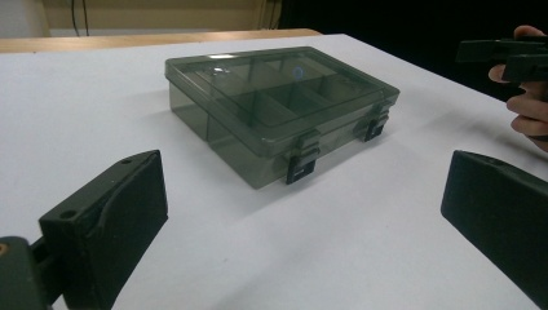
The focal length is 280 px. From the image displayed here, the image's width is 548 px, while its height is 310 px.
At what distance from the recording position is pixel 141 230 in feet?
0.251

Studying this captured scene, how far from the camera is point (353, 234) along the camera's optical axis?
0.190 m

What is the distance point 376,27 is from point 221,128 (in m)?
1.174

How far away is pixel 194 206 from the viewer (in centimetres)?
18.1

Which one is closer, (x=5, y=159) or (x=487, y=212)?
(x=487, y=212)

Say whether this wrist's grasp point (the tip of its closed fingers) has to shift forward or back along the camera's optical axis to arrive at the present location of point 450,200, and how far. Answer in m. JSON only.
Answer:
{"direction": "back", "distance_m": 0.019}

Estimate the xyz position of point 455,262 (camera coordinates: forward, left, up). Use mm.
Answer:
(189, -124, -73)

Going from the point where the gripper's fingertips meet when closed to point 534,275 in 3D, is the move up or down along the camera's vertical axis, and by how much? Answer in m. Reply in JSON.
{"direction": "down", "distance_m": 0.028}

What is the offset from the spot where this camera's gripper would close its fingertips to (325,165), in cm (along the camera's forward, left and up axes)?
(13.2, -3.5, -0.7)

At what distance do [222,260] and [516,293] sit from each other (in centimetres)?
19.1

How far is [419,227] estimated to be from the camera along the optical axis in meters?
0.209

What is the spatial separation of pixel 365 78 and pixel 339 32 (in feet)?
3.752

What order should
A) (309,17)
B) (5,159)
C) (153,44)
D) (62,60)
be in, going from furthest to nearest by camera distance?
1. (309,17)
2. (153,44)
3. (62,60)
4. (5,159)

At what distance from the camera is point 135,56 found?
0.337m

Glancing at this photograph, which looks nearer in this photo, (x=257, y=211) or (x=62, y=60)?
(x=257, y=211)

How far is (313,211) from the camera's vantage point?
199 mm

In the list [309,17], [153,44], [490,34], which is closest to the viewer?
[153,44]

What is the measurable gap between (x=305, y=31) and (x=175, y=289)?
68.5cm

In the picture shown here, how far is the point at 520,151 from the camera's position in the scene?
1.166ft

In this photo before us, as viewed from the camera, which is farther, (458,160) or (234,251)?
(234,251)

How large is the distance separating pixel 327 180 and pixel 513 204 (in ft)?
0.516

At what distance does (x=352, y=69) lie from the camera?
1.049ft

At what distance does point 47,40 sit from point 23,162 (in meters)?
0.280

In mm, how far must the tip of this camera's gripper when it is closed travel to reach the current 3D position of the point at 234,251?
80

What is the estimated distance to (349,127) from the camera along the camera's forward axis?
251 mm

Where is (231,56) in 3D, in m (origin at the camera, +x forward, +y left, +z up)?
(0.278, 0.042, 0.098)

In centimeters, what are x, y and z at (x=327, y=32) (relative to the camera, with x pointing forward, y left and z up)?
(136.8, -26.3, 59.8)
